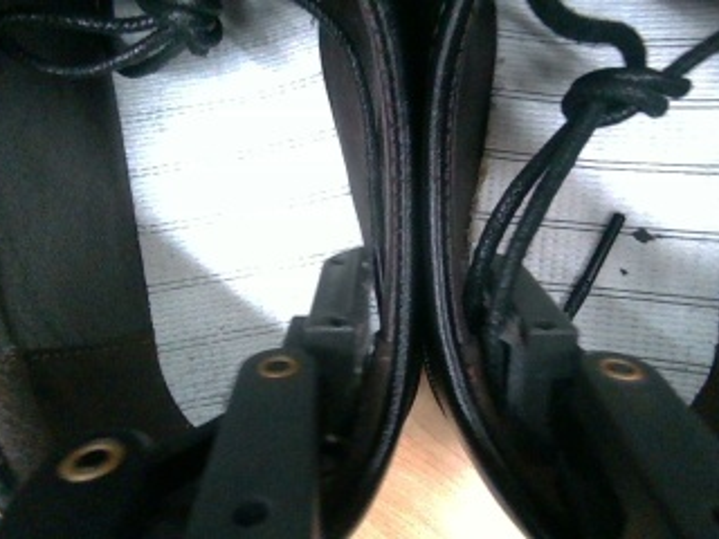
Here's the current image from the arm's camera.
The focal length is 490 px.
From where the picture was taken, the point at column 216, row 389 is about 16.3 cm away.
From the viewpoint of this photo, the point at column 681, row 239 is 14.3 cm away.
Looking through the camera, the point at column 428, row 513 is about 16.0 cm away.
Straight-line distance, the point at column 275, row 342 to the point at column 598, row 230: 10.8 cm.
